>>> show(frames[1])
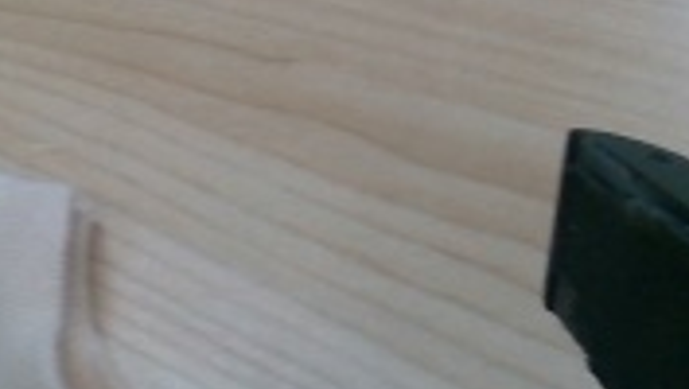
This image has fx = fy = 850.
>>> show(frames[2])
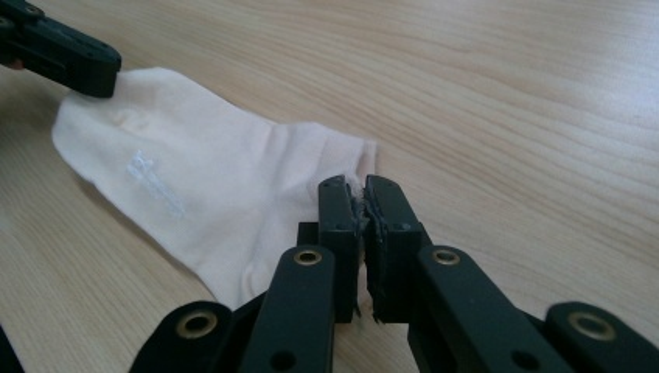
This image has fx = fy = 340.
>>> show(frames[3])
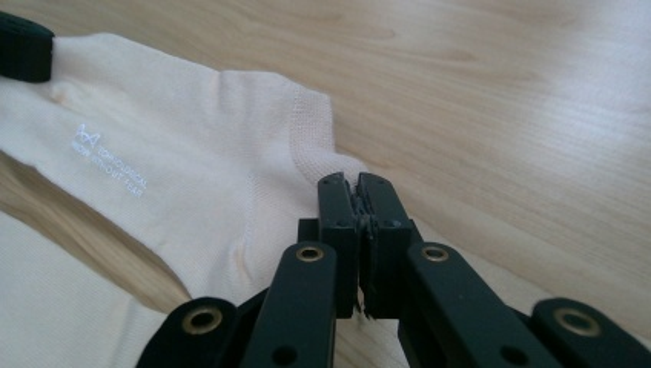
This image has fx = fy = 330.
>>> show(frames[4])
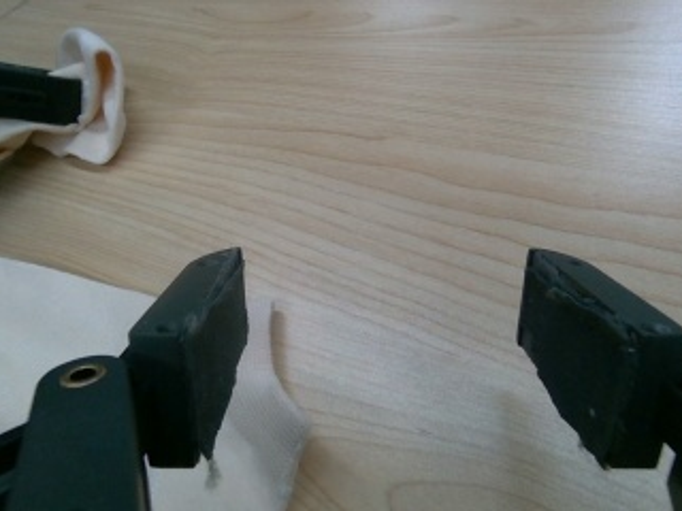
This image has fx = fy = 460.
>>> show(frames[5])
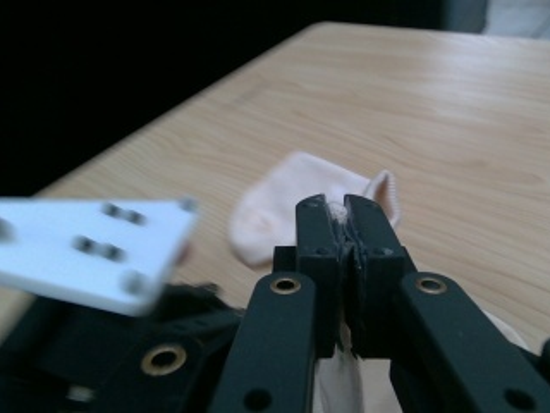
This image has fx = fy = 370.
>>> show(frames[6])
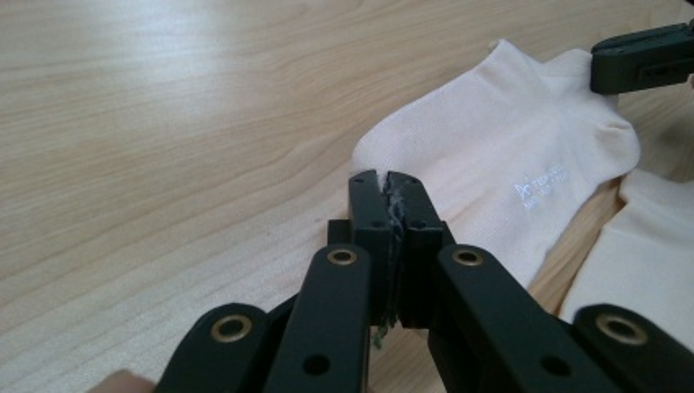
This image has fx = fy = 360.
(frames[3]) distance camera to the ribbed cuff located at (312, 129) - 12cm
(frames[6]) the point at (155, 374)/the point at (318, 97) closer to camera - The point at (155, 374)
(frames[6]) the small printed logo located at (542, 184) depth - 16cm
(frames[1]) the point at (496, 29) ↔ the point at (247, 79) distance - 6cm
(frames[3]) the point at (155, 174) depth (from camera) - 13cm
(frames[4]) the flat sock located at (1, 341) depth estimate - 19cm
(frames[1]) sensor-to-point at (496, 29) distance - 21cm
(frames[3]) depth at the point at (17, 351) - 12cm
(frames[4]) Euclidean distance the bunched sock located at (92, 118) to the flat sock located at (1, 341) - 12cm
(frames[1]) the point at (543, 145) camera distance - 19cm
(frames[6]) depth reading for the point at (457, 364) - 7cm
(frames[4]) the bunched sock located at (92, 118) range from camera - 24cm
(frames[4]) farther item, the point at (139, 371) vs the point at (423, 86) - The point at (423, 86)
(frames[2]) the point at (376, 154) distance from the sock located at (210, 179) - 8cm
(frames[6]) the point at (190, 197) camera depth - 13cm
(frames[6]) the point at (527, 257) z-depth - 13cm
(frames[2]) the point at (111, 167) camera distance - 17cm
